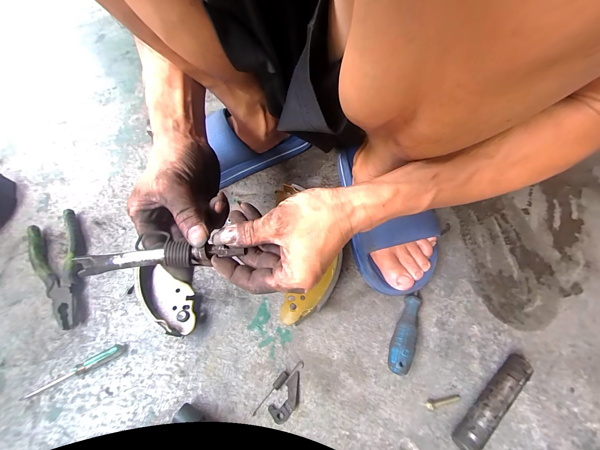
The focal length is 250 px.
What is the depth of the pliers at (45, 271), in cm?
37.8
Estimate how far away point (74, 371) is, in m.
0.306
